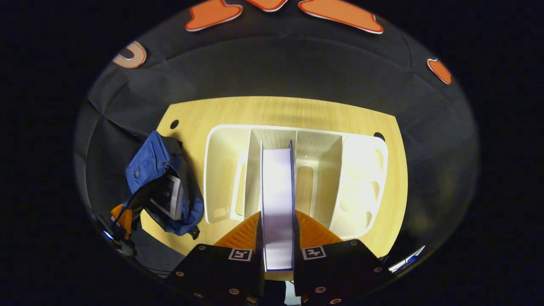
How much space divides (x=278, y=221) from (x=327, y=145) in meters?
0.200

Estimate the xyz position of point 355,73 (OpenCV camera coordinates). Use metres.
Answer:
(0.204, -0.235, 0.229)

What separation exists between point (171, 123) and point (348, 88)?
724 mm

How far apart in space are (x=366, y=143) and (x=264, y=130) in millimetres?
189

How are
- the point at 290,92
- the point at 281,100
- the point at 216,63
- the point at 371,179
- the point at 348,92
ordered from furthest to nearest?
the point at 281,100 > the point at 290,92 > the point at 348,92 > the point at 216,63 > the point at 371,179

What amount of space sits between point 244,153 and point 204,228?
1.052ft

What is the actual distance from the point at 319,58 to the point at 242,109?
335mm

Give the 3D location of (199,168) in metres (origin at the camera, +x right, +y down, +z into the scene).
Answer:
(-0.257, 0.043, 0.433)

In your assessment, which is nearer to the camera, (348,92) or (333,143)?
(333,143)

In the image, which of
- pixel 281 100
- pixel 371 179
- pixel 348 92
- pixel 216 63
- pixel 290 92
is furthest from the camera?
pixel 281 100

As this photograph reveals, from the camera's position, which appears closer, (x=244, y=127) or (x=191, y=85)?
(x=244, y=127)

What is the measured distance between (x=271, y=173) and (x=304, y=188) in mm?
252

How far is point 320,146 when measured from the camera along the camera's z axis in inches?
10.88

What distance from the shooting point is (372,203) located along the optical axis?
0.202 m

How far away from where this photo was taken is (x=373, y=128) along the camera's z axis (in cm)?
41.8

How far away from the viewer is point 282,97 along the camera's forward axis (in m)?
0.461

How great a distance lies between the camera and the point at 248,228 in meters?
0.106

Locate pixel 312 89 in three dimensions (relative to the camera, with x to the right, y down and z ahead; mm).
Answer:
(122, -235, 358)

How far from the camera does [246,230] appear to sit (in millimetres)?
104

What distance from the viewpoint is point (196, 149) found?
0.455 m

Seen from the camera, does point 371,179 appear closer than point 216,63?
Yes

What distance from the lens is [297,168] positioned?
38.1cm

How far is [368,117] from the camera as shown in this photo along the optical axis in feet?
1.406
